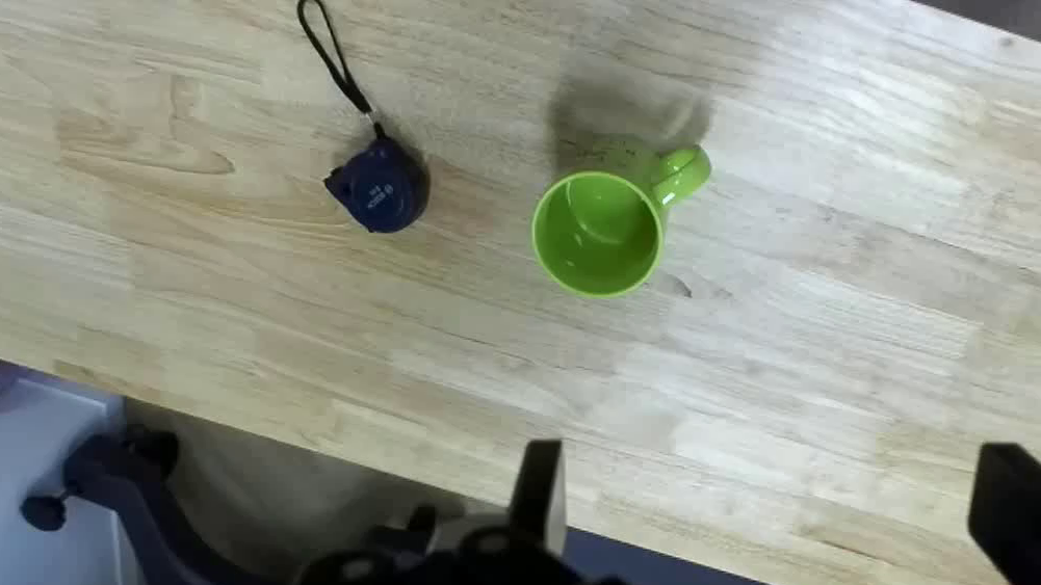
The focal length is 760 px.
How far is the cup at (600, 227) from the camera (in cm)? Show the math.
True span ≈ 11.5 cm
Edge pixels: (565, 287), (648, 147)
Span in pixels = √((648 − 565)² + (287 − 147)²) = 163 px
Distance = focal length × true span / span in pixels = 760 × 11.5 / 163 = 53.6 cm
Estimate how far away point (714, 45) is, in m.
0.510
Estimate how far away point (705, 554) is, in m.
0.753
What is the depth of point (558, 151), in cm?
56.0
